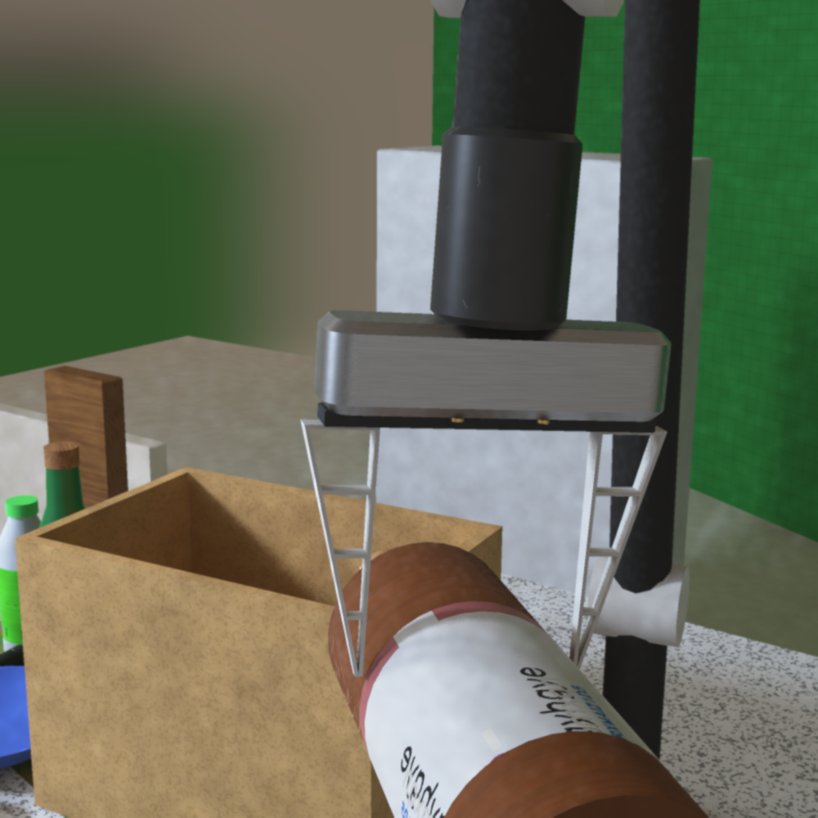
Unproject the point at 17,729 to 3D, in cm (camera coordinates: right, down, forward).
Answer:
(-33.6, 27.5, 107.3)

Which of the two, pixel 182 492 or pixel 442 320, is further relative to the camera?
pixel 182 492

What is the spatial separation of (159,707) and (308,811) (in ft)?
0.434

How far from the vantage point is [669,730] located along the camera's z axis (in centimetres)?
109.0

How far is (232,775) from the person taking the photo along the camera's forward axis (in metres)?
0.862

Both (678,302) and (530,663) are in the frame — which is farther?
(678,302)

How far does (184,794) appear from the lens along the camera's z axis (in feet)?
2.915

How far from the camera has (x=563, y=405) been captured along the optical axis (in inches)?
18.53

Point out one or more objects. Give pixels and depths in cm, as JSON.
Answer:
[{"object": "bottle", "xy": [484, 703], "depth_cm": 41.7}]

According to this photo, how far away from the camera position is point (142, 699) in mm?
887

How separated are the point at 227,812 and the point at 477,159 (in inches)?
23.04

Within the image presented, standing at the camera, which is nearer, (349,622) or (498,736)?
(498,736)

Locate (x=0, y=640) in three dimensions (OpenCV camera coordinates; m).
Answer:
(-0.409, 0.232, 1.249)

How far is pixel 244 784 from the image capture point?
0.859 m

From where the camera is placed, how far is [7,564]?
3.901ft

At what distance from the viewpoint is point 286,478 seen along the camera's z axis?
15.731 ft

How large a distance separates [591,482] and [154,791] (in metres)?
0.539

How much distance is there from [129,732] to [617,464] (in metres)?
0.398
